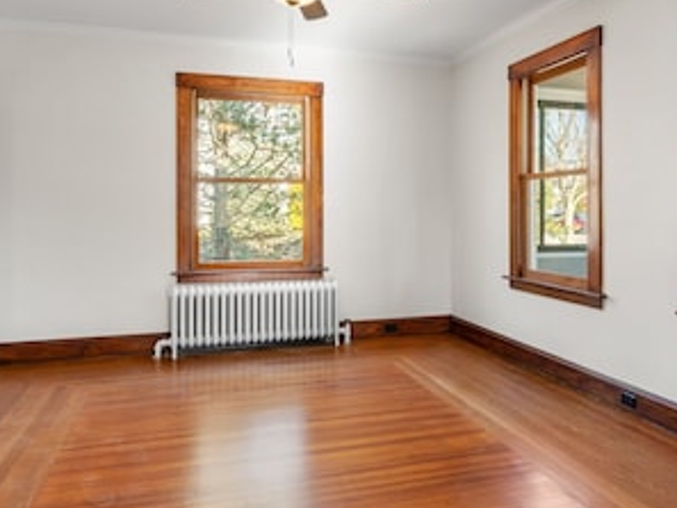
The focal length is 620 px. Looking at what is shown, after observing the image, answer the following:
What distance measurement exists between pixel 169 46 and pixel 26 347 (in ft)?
8.95

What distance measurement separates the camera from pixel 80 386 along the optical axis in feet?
14.6

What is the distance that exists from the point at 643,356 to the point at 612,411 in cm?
40

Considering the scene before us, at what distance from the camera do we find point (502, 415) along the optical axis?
12.0 ft

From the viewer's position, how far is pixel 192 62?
5.33 m

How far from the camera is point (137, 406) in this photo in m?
3.97

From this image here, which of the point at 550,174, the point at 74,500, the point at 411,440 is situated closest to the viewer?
the point at 74,500

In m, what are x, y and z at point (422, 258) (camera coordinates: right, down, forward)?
(0.85, 0.03, 6.04)

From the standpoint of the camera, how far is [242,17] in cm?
470

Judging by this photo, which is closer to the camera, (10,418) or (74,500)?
(74,500)

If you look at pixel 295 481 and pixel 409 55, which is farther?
pixel 409 55

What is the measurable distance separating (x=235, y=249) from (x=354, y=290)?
117 cm

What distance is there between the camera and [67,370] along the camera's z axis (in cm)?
488

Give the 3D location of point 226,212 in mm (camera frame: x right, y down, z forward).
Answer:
(-981, -382, 5574)

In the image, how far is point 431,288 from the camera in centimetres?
609

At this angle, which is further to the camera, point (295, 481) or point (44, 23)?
point (44, 23)

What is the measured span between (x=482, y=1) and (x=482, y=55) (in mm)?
1153

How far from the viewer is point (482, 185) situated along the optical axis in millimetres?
5528

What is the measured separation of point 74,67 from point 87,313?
2025 millimetres

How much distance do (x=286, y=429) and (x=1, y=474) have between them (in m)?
1.36

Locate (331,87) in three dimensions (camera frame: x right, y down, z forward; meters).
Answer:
(-0.05, -1.56, 5.67)

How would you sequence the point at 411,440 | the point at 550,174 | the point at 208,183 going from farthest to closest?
the point at 208,183 → the point at 550,174 → the point at 411,440

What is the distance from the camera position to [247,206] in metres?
5.61
